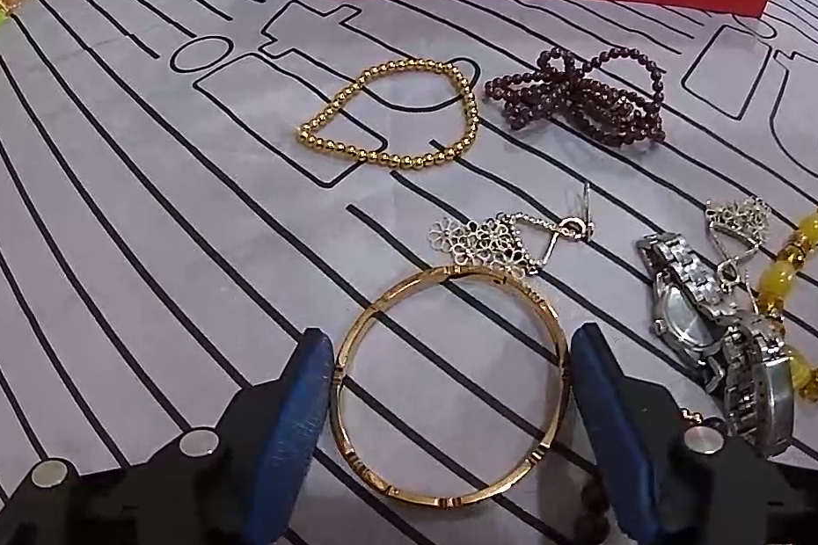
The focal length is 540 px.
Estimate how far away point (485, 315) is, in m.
0.136
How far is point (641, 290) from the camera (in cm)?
14.3
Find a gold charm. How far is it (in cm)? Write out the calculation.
Location: (449, 70)
Edges: (317, 113), (478, 113)
Span in pixels = 478 − 317 = 161 px
Physical span ≈ 5.3 cm
Depth = focal length × physical span ÷ span in pixels = 540 × 5.3 ÷ 161 = 17.8 cm
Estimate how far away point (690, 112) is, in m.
0.192
